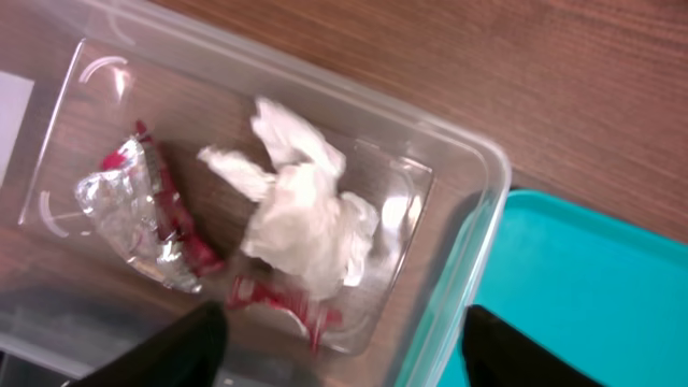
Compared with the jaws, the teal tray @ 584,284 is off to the right.
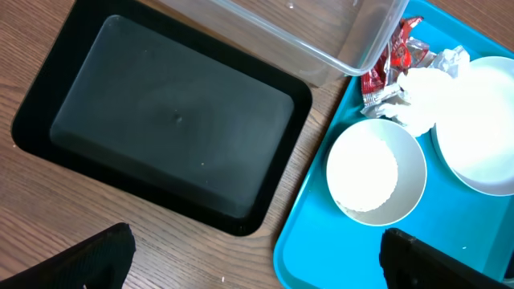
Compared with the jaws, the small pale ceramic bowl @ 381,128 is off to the right.
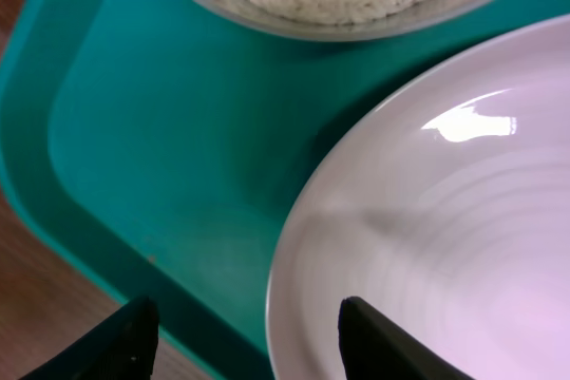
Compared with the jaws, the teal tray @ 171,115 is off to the left.
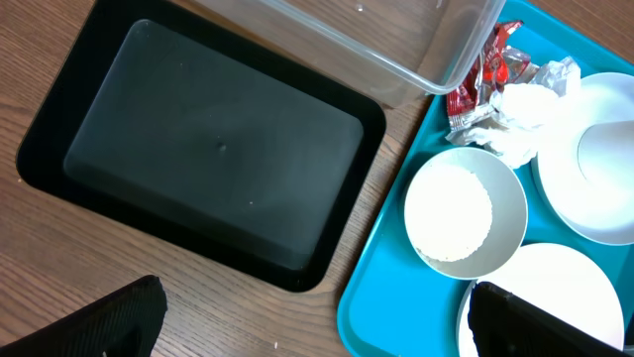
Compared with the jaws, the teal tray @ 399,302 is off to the right.
